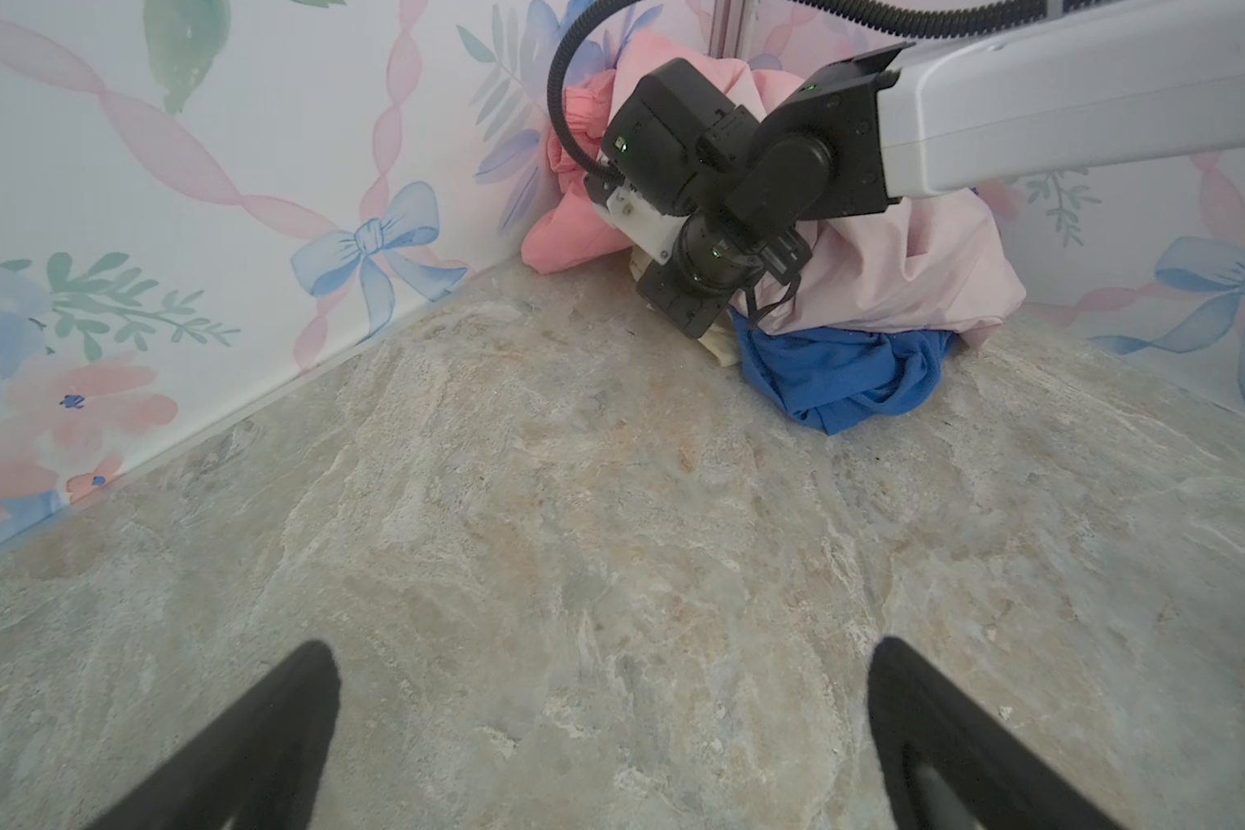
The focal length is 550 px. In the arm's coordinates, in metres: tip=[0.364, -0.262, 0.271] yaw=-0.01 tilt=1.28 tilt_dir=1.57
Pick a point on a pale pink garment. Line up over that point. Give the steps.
Pale pink garment: pixel (905, 268)
Spot straight below the gripper: below the picture
Error right in the picture ≈ 0.226 m
Error up in the picture ≈ 0.299 m
Picture right, in the arm's axes = (cos(yaw), sin(yaw)) = (cos(-0.01), sin(-0.01)) = (1.000, -0.010)
Picture up, in the arm's axes = (-sin(yaw), cos(yaw)) = (0.010, 1.000)
Move = error right · picture right + error up · picture up = 0.226 · (1.000, -0.010) + 0.299 · (0.010, 1.000) = (0.229, 0.297) m
Target = tip + move = (0.364, -0.262) + (0.229, 0.297) = (0.593, 0.035) m
Distance to move = √(0.229² + 0.297²) = 0.375 m
Lined up already (within 0.02 m)? 0.375 ≥ 0.02, so no
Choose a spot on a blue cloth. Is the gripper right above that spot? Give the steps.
Blue cloth: pixel (840, 377)
Spot straight below the gripper: below the picture
Error right in the picture ≈ 0.189 m
Error up in the picture ≈ 0.267 m
Picture right, in the arm's axes = (cos(yaw), sin(yaw)) = (cos(-0.01), sin(-0.01)) = (1.000, -0.010)
Picture up, in the arm's axes = (-sin(yaw), cos(yaw)) = (0.010, 1.000)
Move = error right · picture right + error up · picture up = 0.189 · (1.000, -0.010) + 0.267 · (0.010, 1.000) = (0.192, 0.265) m
Target = tip + move = (0.364, -0.262) + (0.192, 0.265) = (0.556, 0.003) m
Distance to move = √(0.192² + 0.265²) = 0.327 m
Lined up (within 0.02 m)? 0.327 ≥ 0.02, so no
